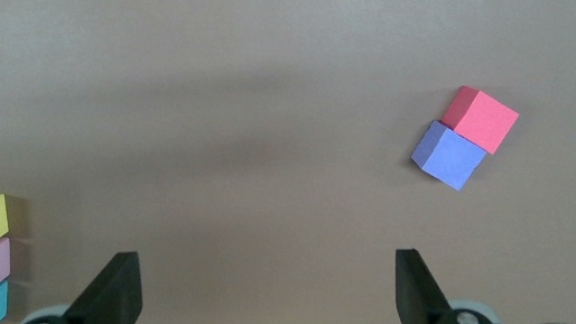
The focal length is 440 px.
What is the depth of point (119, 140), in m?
0.619
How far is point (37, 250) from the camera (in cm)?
65.1
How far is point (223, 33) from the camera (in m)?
0.589
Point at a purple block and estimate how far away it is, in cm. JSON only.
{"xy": [445, 154], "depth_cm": 53.9}
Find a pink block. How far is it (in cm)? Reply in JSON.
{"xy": [475, 114], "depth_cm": 53.4}
